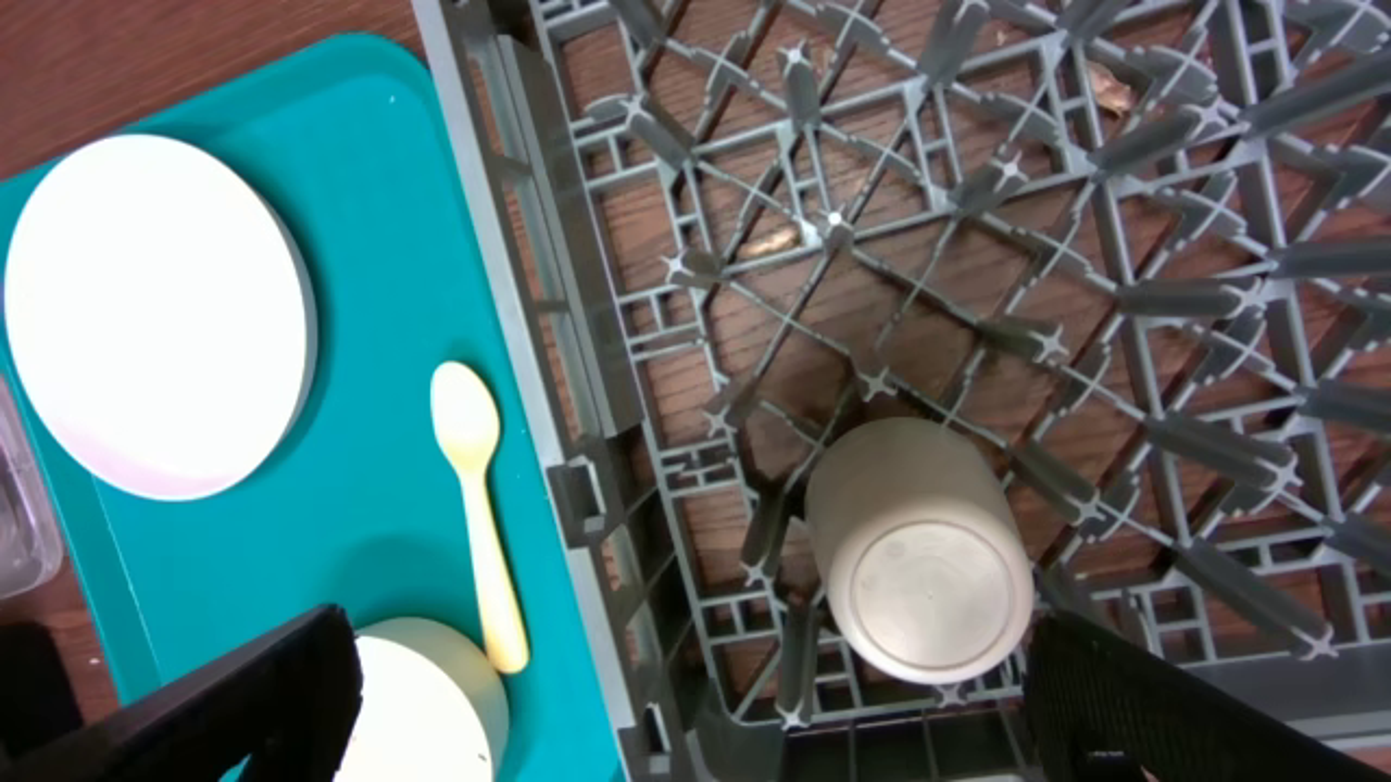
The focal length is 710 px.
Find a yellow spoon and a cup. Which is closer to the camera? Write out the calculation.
Yellow spoon: at (461, 400), depth ≈ 33.8 cm
Cup: at (920, 555), depth ≈ 19.6 cm
Depths: 19.6 < 33.8
Answer: cup
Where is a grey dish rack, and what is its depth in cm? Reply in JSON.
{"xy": [1263, 72], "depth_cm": 25.6}
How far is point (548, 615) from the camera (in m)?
0.355
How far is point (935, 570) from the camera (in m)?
0.195
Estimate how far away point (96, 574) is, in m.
0.403
